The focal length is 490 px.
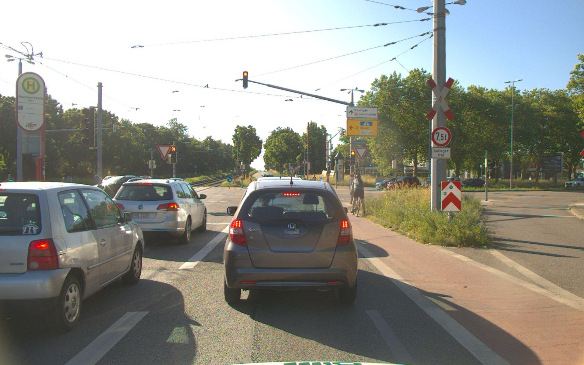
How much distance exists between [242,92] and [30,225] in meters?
17.4

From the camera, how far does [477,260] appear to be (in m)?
9.67

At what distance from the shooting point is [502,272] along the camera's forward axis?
8.52 metres

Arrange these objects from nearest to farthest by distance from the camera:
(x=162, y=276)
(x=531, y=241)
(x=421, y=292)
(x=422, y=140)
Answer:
1. (x=421, y=292)
2. (x=162, y=276)
3. (x=531, y=241)
4. (x=422, y=140)

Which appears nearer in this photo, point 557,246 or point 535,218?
point 557,246

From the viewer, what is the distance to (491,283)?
7519 millimetres

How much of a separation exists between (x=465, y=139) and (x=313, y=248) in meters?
74.8

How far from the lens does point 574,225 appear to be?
17752mm

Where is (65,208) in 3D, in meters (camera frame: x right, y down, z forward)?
(-2.63, 0.31, 5.58)

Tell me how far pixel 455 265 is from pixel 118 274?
6028mm

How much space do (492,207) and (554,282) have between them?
20368 mm

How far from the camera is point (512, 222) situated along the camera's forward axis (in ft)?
60.4

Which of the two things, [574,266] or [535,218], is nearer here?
[574,266]

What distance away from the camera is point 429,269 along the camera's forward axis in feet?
28.7

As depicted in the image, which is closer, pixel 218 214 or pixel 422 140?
pixel 218 214

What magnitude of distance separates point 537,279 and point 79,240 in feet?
22.4

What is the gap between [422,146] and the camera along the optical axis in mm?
73179

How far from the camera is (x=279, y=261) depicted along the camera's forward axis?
18.7 feet

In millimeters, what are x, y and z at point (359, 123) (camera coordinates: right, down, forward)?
(3815, -3238, 30065)

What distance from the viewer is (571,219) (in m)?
19.9

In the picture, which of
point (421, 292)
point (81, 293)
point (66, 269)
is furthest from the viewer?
point (421, 292)

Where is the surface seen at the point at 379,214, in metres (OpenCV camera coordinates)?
(3.17, 1.28, 18.89)

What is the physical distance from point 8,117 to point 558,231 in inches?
2537
